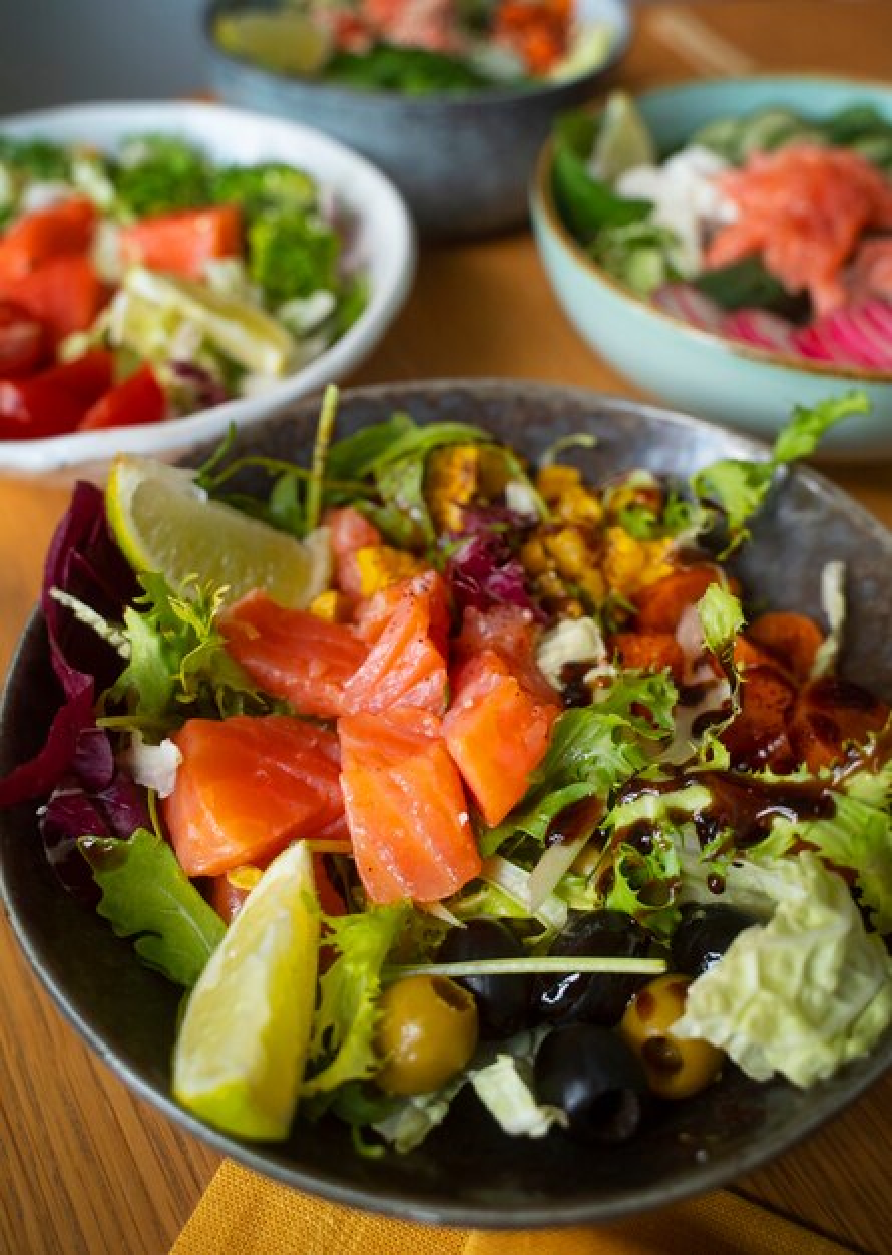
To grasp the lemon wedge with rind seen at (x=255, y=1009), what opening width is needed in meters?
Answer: ~0.024 m
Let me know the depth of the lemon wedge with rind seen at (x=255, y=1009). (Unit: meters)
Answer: ~0.337 m
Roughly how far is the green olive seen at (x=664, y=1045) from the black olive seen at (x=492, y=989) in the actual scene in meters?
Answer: ~0.037 m
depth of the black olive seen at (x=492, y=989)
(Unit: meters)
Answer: ~0.360 m
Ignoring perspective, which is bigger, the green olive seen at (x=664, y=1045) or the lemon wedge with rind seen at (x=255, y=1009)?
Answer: The lemon wedge with rind
